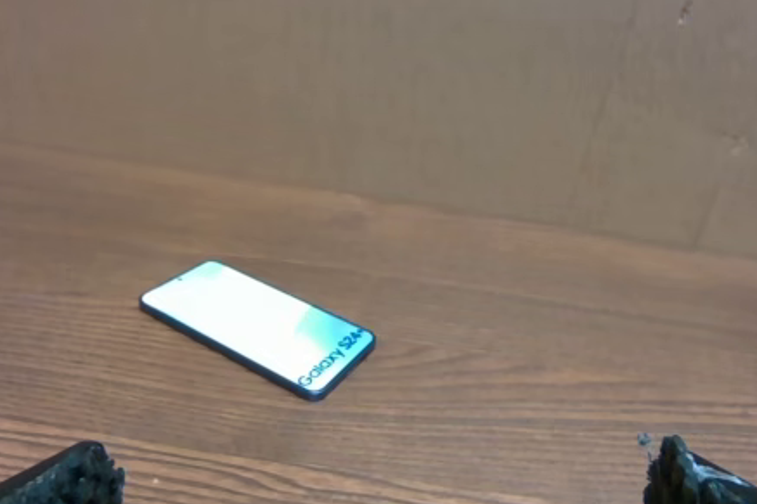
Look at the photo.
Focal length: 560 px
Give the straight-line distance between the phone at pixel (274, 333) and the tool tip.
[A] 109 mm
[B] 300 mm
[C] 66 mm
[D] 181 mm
B
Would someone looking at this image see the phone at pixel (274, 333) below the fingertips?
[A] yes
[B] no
B
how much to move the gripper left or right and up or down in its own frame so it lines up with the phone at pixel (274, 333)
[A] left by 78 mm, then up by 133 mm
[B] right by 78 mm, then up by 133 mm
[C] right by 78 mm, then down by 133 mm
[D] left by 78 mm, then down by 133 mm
D
